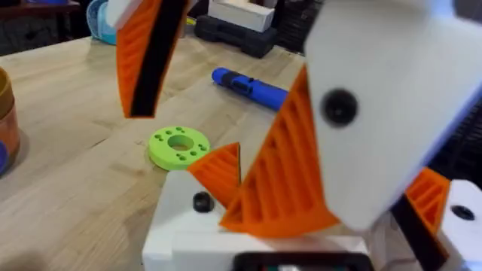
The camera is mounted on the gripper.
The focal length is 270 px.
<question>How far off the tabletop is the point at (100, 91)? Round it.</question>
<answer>0cm</answer>
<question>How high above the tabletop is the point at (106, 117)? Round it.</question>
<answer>0cm</answer>
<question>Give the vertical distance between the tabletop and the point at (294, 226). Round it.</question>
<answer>20cm</answer>
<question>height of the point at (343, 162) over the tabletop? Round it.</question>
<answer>23cm</answer>
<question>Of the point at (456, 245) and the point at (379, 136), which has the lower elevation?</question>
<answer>the point at (456, 245)</answer>
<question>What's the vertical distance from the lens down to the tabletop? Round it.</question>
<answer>27cm</answer>
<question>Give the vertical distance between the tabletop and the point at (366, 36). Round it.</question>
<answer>26cm</answer>
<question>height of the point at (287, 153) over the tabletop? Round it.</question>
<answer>22cm</answer>
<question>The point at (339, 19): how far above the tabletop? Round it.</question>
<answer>26cm</answer>
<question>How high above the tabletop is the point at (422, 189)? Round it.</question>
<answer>18cm</answer>
